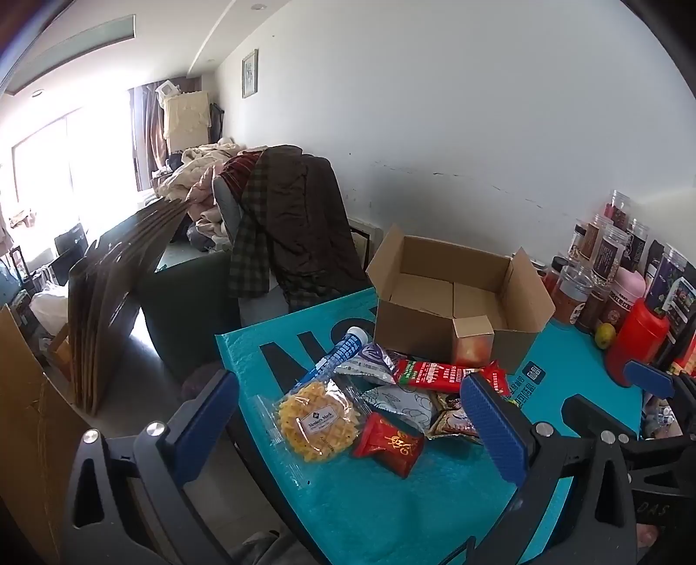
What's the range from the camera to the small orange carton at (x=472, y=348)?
about 0.279 m
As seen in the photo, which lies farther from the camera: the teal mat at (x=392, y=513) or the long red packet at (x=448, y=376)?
the long red packet
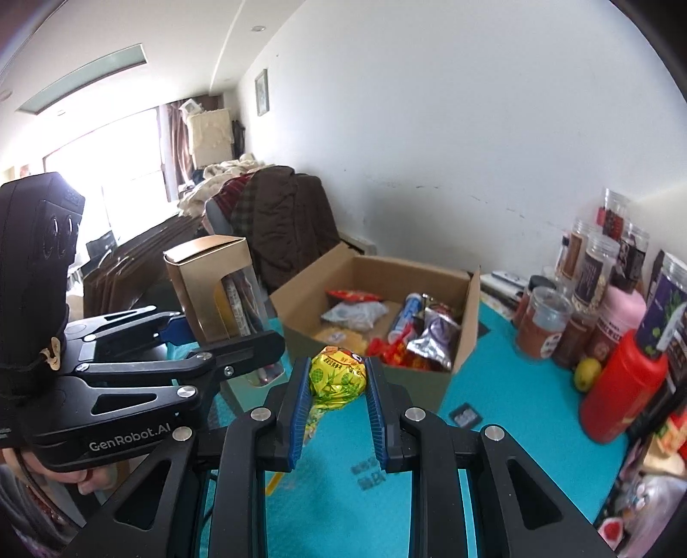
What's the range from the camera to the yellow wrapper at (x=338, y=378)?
about 0.103 m
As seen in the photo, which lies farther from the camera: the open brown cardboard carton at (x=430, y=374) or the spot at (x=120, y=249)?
the spot at (x=120, y=249)
